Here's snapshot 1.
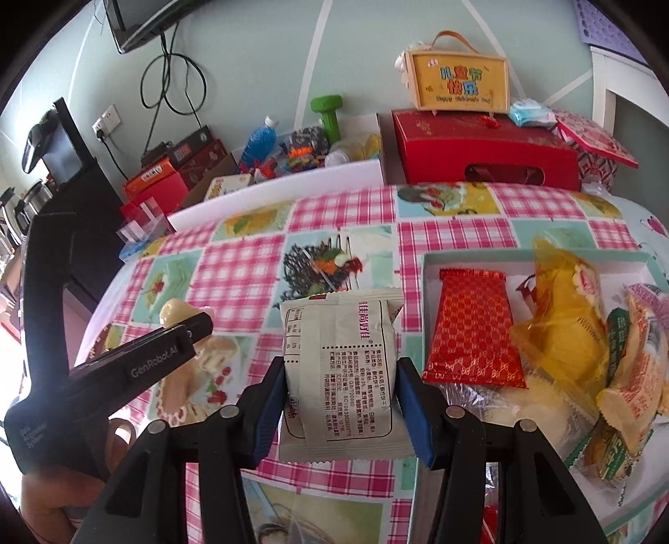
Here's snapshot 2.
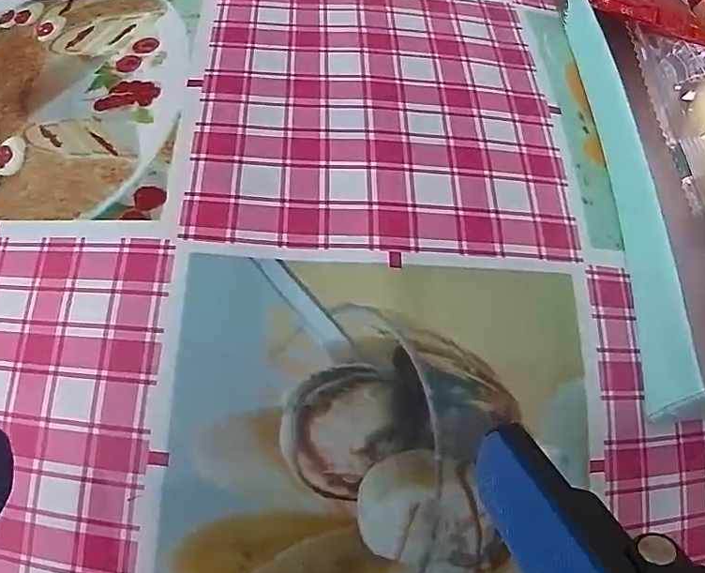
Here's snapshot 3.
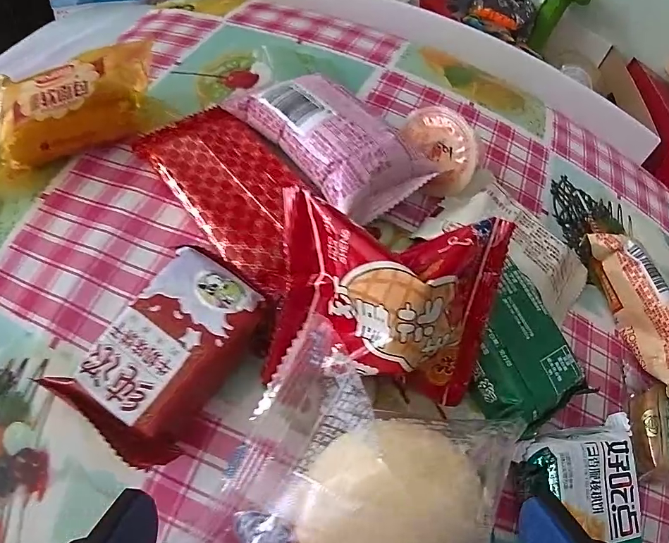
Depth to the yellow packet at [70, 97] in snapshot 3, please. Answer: 17.3 centimetres
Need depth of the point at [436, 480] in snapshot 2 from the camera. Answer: 14.1 centimetres
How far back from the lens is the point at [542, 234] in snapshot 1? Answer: 20.2 centimetres
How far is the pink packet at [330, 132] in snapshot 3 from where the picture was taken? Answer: 19.3 centimetres
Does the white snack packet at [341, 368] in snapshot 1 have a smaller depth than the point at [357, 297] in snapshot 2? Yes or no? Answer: yes
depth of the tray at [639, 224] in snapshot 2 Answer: 16.3 centimetres
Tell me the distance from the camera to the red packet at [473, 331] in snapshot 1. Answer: 14.3 centimetres
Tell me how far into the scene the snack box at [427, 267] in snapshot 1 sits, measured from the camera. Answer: 20.2 centimetres
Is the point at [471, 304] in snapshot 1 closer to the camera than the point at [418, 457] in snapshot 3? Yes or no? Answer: no
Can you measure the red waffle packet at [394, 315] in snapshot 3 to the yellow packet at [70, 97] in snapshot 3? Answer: 18.5 centimetres
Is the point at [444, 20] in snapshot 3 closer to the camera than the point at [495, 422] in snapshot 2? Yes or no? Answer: no
